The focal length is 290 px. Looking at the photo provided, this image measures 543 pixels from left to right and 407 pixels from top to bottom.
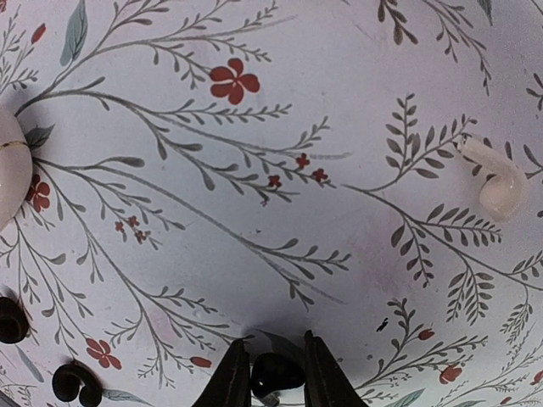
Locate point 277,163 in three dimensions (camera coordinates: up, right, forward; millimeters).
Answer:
(11, 1, 83)

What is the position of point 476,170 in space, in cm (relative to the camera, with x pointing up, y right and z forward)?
(1.1, 6.8, 8.0)

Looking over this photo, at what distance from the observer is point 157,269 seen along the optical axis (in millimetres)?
91

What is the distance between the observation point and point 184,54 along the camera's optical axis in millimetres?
78

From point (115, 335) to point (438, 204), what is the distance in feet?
0.425

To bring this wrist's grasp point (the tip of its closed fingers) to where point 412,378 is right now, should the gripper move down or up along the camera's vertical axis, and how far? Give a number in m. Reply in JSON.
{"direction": "down", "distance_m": 0.021}

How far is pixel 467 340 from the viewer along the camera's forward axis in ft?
0.300

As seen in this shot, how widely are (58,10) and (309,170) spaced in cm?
11.6

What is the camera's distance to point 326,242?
3.40 inches

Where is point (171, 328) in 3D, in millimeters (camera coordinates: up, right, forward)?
(-47, -37, 95)

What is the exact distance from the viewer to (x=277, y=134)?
8.1 centimetres

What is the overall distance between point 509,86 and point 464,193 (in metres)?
0.044

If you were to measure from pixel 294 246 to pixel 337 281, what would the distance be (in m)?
0.018

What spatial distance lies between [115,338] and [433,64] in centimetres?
15.4

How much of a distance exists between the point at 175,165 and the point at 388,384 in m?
0.116

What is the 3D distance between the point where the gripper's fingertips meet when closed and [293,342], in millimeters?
7

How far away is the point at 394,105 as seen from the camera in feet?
0.256

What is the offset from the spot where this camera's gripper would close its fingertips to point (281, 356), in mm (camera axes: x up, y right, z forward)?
(-2, 2, -2)

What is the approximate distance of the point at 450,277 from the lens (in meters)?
0.087

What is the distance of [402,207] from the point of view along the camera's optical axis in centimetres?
8.3

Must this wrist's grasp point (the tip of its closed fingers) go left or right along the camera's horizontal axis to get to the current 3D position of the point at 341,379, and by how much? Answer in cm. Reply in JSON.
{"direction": "right", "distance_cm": 1.7}

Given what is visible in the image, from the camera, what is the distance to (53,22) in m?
0.076
